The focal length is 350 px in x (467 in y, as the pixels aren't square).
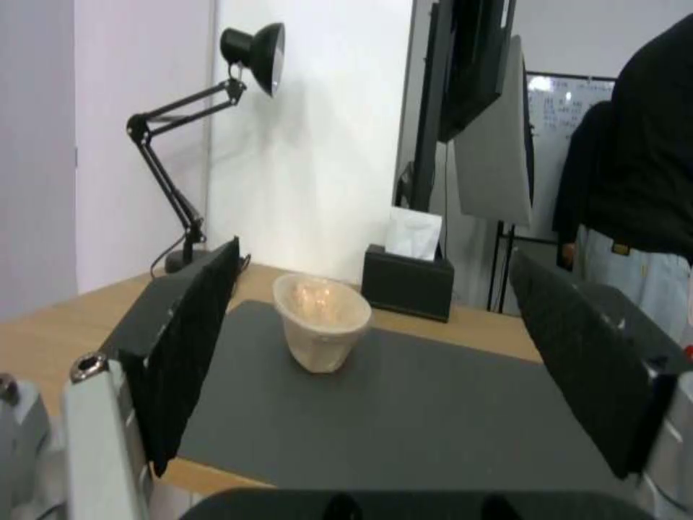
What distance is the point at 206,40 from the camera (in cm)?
92.3

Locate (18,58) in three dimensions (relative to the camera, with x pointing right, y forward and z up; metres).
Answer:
(-0.762, 0.818, 0.356)

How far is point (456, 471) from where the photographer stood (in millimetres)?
363

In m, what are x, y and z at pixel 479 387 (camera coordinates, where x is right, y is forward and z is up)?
(0.201, 0.521, -0.140)

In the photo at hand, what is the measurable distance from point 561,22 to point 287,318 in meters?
3.01

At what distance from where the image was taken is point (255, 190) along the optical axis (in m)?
0.97

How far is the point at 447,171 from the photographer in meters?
2.86

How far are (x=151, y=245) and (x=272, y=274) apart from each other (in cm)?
38.8

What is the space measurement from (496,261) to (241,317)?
2504 mm

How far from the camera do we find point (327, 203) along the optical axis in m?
0.94

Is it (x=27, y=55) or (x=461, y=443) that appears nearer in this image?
(x=461, y=443)

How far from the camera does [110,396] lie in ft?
0.22

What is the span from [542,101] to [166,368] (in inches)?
116.52

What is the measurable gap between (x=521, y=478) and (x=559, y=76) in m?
2.74

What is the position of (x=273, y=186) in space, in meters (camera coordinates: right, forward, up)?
(-0.194, 0.957, 0.153)

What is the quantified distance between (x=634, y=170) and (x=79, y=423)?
150.6cm

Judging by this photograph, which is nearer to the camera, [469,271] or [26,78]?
[26,78]

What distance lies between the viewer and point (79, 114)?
3.253 ft

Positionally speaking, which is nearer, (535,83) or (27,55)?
(27,55)

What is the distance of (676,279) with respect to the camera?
109.3 cm

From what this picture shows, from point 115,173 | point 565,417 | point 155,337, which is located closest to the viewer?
point 155,337

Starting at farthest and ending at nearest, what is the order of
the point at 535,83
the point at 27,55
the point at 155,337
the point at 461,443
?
the point at 535,83 → the point at 27,55 → the point at 461,443 → the point at 155,337

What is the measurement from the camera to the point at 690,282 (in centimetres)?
107.6
